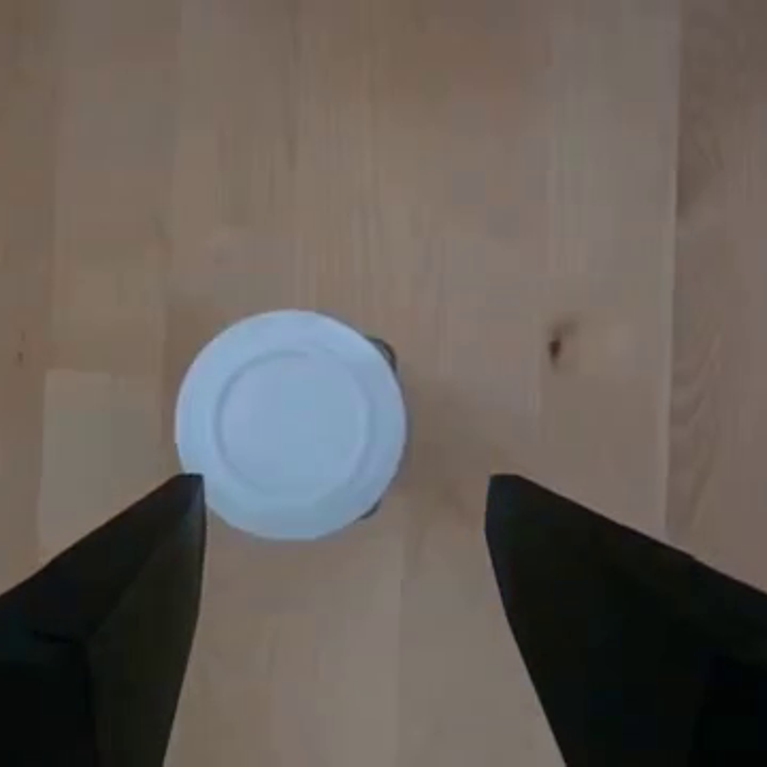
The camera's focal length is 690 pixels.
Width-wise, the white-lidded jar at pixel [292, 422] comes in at 44 millimetres.
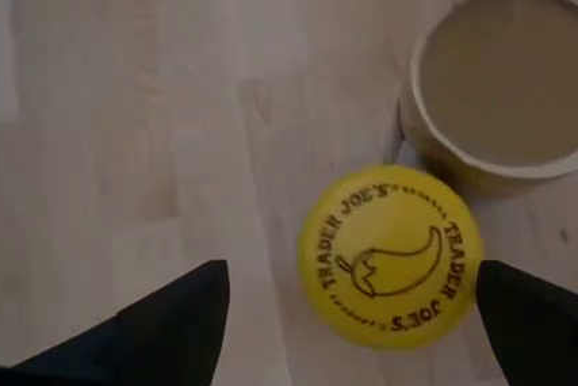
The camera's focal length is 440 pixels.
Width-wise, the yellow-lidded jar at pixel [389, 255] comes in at 47 millimetres.
